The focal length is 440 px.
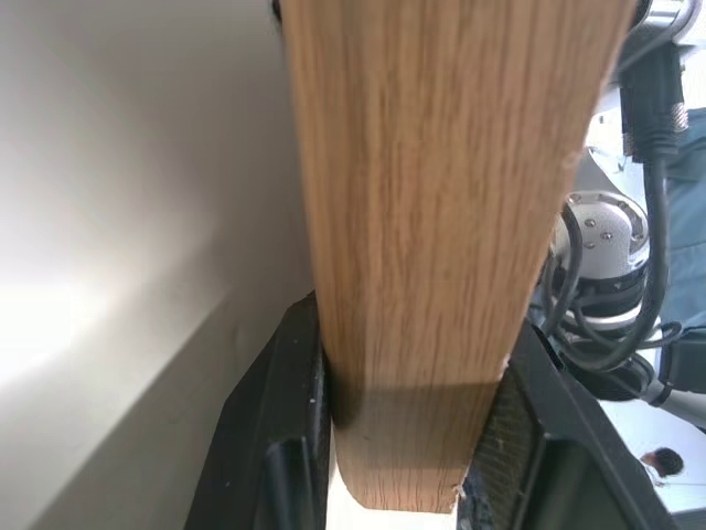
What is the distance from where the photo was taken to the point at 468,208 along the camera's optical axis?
0.167ft

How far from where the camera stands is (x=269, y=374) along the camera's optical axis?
6.3 centimetres

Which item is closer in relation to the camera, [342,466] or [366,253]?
[366,253]

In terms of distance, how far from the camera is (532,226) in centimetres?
5.2

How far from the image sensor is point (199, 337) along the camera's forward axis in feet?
0.264

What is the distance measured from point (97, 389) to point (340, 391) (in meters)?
0.038

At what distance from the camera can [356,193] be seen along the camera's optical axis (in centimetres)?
5.1

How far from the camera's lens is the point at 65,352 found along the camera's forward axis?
2.53 inches

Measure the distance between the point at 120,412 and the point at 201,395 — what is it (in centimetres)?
1.4

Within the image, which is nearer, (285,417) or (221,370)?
(285,417)

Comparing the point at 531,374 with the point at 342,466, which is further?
the point at 342,466

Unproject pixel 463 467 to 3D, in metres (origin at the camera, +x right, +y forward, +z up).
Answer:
(0.020, 0.079, -0.037)

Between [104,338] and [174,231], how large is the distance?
0.072ft

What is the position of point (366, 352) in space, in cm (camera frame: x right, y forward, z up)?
(0.2, 6.1, -1.2)

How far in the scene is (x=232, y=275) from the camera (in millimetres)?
88

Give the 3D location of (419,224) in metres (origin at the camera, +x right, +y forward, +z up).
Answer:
(0.008, 0.052, 0.005)

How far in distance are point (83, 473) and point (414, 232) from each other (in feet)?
0.196

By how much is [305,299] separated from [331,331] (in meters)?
0.021

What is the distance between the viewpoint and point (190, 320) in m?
0.080

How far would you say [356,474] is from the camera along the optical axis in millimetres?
88
